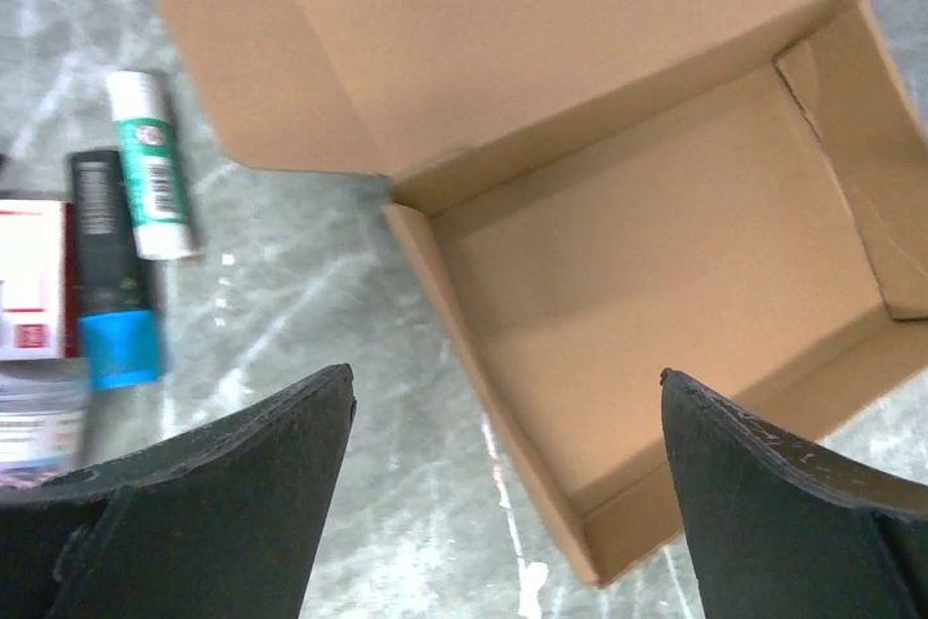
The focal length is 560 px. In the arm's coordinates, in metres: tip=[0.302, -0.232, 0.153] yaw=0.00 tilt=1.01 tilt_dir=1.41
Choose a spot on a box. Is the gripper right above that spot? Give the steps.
Box: at (30, 315)
Spot straight below the gripper: (447, 373)
Error right in the picture ~ -0.178 m
Error up in the picture ~ 0.022 m
Picture right, in the arm's axes = (cos(yaw), sin(yaw)) = (cos(0.00), sin(0.00)) = (1.000, 0.000)
Picture up, in the arm's axes = (-sin(yaw), cos(yaw)) = (0.000, 1.000)
Move = error right * picture right + error up * picture up = -0.178 * (1.000, 0.000) + 0.022 * (0.000, 1.000) = (-0.178, 0.022) m
New position = tip + move = (0.302, -0.232) + (-0.178, 0.022) = (0.124, -0.210) m
Distance to move = sqrt((-0.178)**2 + 0.022**2) = 0.179 m
Lined up (within 0.02 m)? 0.179 >= 0.02, so no
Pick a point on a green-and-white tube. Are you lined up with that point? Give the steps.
Green-and-white tube: at (155, 196)
Spot straight below the gripper: (447, 373)
Error right in the picture ~ -0.132 m
Error up in the picture ~ 0.075 m
Picture right, in the arm's axes = (cos(yaw), sin(yaw)) = (cos(0.00), sin(0.00)) = (1.000, 0.000)
Picture up, in the arm's axes = (-sin(yaw), cos(yaw)) = (0.000, 1.000)
Move = error right * picture right + error up * picture up = -0.132 * (1.000, 0.000) + 0.075 * (0.000, 1.000) = (-0.132, 0.075) m
New position = tip + move = (0.302, -0.232) + (-0.132, 0.075) = (0.170, -0.157) m
Distance to move = sqrt((-0.132)**2 + 0.075**2) = 0.152 m
Lined up (within 0.02 m)? 0.152 >= 0.02, so no
